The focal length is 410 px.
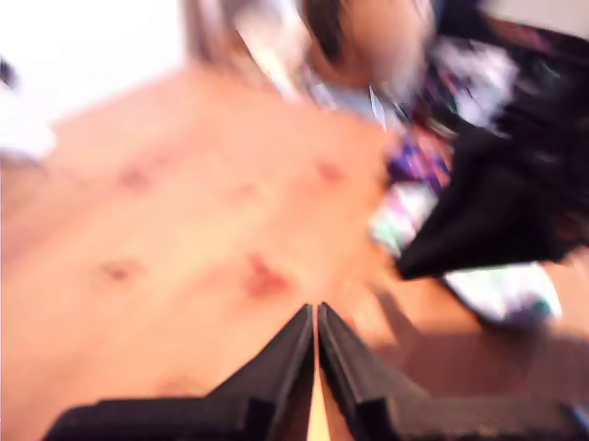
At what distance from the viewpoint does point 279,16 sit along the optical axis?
2.485ft

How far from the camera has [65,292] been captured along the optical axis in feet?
1.16

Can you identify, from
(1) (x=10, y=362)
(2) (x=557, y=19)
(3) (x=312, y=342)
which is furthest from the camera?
(1) (x=10, y=362)

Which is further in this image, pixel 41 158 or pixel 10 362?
pixel 41 158

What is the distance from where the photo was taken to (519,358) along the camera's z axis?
1.100ft

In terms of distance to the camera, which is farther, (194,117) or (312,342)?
(194,117)

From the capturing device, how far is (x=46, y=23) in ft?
1.78

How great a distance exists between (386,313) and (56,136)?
453mm

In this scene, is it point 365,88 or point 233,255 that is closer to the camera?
point 233,255

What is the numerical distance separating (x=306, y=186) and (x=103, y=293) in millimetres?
239

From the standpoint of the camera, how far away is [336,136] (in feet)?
1.86

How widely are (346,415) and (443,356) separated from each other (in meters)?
0.28

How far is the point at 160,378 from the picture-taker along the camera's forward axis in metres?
0.30

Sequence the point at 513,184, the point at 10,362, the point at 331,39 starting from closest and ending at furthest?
the point at 513,184, the point at 10,362, the point at 331,39

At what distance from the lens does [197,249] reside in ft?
1.31

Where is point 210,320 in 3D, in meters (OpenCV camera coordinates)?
(-0.078, 0.075, 0.343)

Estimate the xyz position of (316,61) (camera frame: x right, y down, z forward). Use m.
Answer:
(0.021, -0.318, 0.787)

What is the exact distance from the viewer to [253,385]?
0.08 m

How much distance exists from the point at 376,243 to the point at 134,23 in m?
0.53

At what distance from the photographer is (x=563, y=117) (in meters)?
0.20

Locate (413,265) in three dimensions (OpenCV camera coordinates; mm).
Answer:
(60, 20, 231)

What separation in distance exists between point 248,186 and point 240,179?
0.01 metres

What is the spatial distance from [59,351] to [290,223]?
0.23 metres
